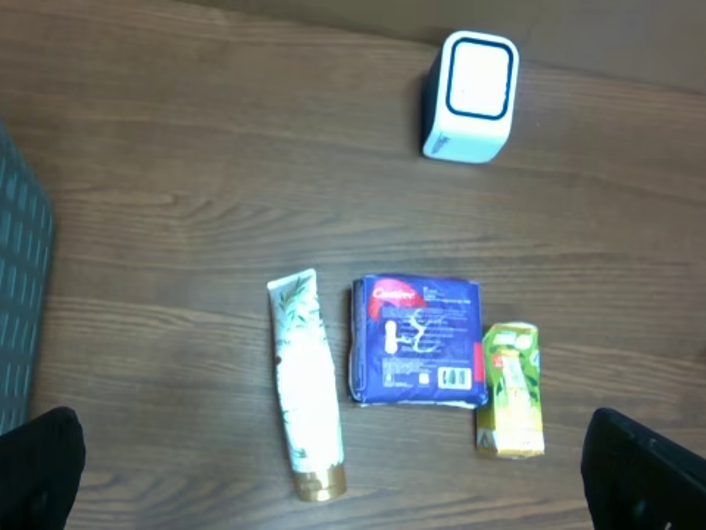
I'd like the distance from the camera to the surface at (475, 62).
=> 20.9 inches
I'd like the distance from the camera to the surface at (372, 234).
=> 21.5 inches
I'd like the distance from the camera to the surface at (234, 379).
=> 18.7 inches
